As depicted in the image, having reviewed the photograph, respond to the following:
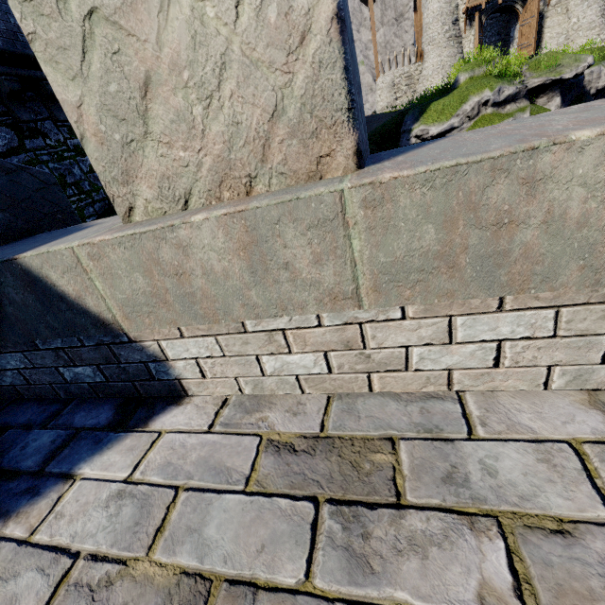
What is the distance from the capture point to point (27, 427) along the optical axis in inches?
79.6

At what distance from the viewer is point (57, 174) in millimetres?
7867

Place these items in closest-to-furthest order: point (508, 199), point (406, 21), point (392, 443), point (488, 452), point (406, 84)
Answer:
point (508, 199), point (488, 452), point (392, 443), point (406, 84), point (406, 21)

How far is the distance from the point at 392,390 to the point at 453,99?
60.1 feet

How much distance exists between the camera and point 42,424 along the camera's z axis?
204 centimetres

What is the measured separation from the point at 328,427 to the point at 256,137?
1372mm

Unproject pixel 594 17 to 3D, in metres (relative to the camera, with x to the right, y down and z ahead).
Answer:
(20.05, -19.59, 20.80)

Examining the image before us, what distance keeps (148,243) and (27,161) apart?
8.86m

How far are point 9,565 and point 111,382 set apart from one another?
95 centimetres

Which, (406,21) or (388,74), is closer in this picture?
(388,74)

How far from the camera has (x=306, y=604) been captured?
3.09 ft

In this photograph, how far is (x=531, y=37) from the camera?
72.3ft

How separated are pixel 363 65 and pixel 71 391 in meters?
84.3

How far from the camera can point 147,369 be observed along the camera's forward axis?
1.87 metres

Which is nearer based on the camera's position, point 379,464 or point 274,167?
point 379,464

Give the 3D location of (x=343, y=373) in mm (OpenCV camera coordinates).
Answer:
(213, 369, 1565)

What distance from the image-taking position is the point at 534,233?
105cm

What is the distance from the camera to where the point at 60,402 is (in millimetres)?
2189

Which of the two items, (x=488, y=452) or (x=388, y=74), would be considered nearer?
(x=488, y=452)

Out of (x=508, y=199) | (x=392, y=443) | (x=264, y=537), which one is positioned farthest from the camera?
(x=392, y=443)

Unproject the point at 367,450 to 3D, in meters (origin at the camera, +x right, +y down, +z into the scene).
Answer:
(0.29, 0.66, 1.34)

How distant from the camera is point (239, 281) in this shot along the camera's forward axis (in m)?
1.39

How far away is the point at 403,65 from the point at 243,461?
117 ft
